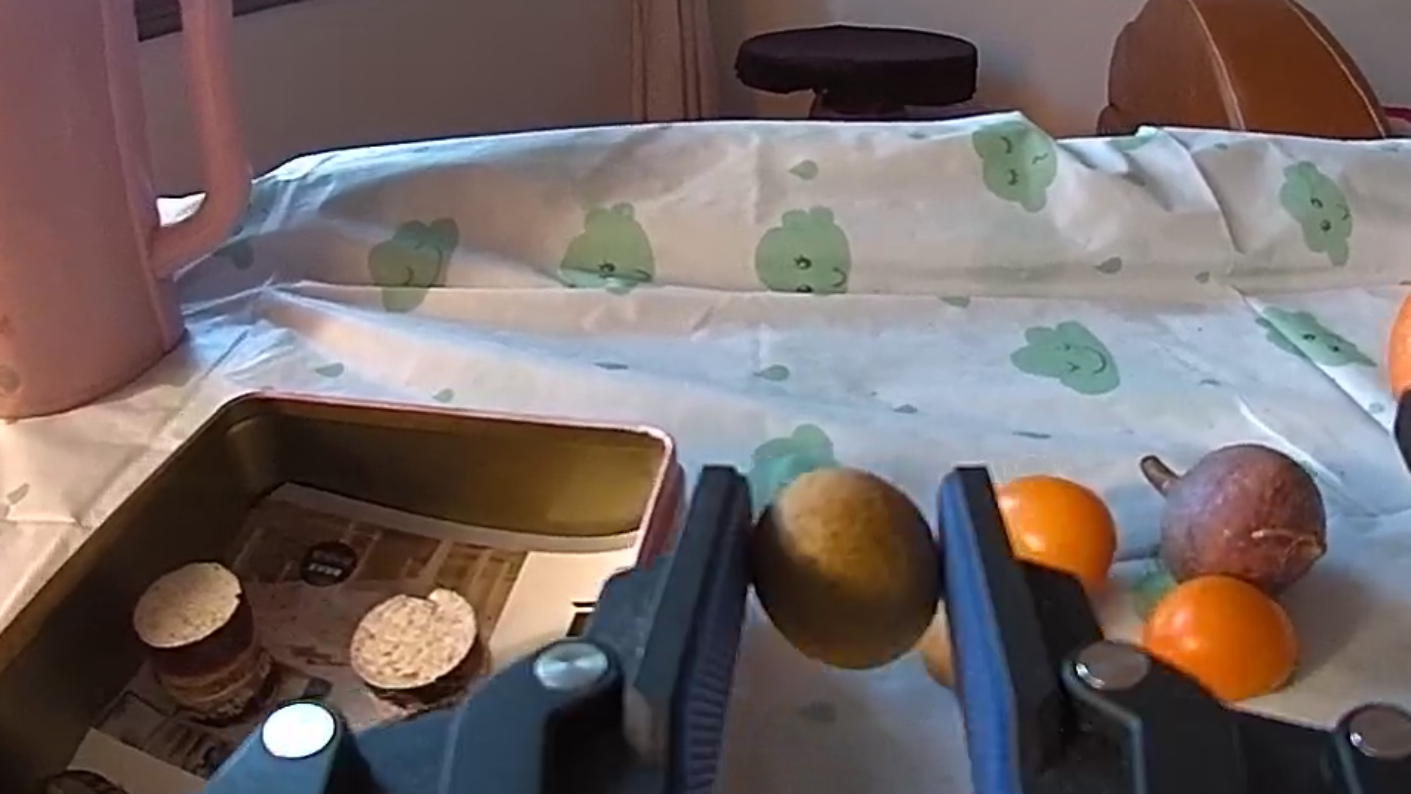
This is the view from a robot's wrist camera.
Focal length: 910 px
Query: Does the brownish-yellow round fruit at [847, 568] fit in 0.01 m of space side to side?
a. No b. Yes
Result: a
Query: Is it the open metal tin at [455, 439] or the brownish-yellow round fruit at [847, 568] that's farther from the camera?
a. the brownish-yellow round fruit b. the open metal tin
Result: b
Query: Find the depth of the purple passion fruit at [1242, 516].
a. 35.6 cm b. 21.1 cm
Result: b
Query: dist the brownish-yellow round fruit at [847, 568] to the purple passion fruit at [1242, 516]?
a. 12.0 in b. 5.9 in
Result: b
